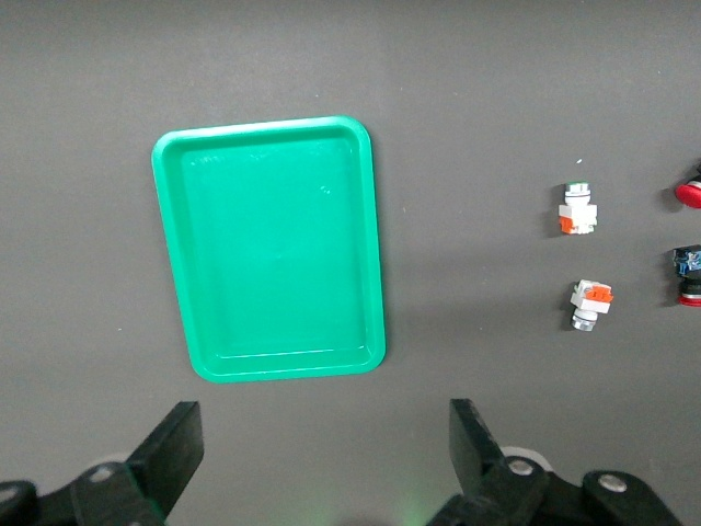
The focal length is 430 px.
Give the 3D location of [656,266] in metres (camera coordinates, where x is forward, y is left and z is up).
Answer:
(0.563, -0.405, 0.001)

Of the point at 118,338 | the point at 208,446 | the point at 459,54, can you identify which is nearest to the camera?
the point at 459,54

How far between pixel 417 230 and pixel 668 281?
13.73 inches

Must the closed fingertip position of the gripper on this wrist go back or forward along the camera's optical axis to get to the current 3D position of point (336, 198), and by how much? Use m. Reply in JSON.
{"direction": "forward", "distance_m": 0.377}

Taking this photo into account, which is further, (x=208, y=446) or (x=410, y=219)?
(x=208, y=446)

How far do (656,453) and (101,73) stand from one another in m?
0.926

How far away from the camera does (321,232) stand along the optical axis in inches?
21.74

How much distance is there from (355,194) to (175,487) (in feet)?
1.441

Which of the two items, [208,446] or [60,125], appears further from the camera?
[208,446]

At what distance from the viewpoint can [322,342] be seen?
59.1 centimetres

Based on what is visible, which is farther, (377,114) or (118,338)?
(118,338)

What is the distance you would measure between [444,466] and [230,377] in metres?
0.348

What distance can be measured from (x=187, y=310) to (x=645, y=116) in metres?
0.623

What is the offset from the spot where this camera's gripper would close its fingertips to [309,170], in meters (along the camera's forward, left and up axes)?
(0.368, 0.045, 0.184)

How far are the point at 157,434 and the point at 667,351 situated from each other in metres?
0.689

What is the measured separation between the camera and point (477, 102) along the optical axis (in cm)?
51.2

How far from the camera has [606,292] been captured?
544 millimetres

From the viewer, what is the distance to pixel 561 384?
0.607 m

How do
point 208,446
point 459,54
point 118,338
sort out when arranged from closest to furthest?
point 459,54 → point 118,338 → point 208,446

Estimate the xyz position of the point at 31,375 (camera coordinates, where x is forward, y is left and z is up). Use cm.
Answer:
(60.8, 46.7, -15.6)

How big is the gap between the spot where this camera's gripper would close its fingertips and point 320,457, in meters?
0.528

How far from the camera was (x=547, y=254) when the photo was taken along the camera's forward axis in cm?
56.0

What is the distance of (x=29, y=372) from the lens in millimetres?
607

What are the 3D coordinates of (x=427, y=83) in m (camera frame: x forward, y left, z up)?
(0.508, -0.089, 0.221)

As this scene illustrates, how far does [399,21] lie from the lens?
1.611 ft

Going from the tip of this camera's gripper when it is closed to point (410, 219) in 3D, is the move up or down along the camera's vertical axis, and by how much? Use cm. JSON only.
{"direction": "up", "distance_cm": 12.4}

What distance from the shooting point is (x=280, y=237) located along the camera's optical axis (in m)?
0.554
